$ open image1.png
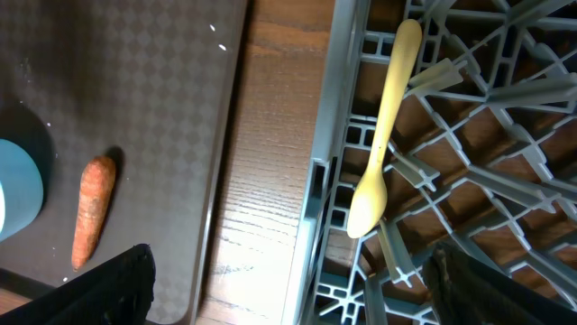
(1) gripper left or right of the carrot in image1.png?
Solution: right
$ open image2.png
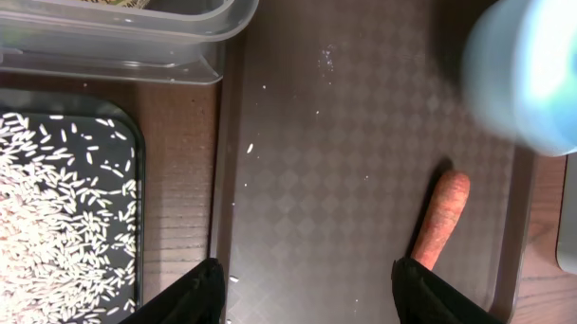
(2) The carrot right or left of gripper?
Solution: right
